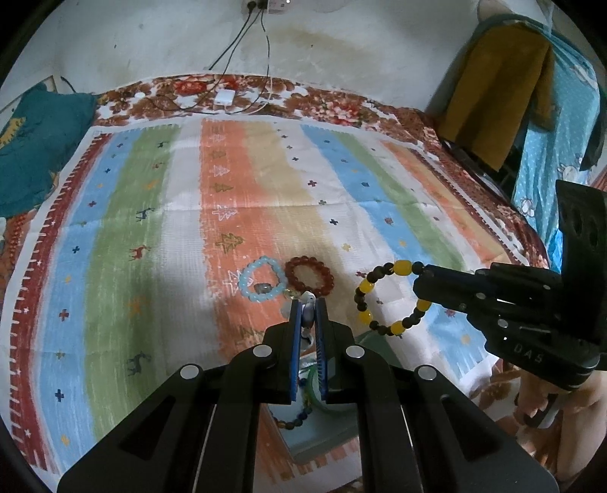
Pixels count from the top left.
Q1. Distance of the surface at 253,179 from the lens?
(A) 0.932 m
(B) 0.451 m
A1. (B)

Q2. Distance of the surface at 293,62 from the lens?
(A) 0.148 m
(B) 0.451 m
(C) 0.788 m
(D) 0.258 m
A2. (C)

Q3. Distance of the surface at 137,387 from the lens?
(A) 0.236 m
(B) 0.467 m
(C) 0.167 m
(D) 0.332 m
A3. (C)

Q4. Distance of the surface at 153,145 from the lens?
(A) 0.442 m
(B) 1.032 m
(C) 0.289 m
(D) 0.675 m
A4. (A)

Q5. Distance of the surface at 377,163 from the lens?
(A) 0.332 m
(B) 0.668 m
(C) 0.471 m
(D) 0.947 m
A5. (B)

Q6. Distance of the surface at 470,361 from the lens?
(A) 0.034 m
(B) 0.142 m
(C) 0.292 m
(D) 0.069 m
A6. (C)

Q7. i need the depth for the surface at 149,366
(A) 0.282 m
(B) 0.126 m
(C) 0.084 m
(D) 0.188 m
A7. (D)

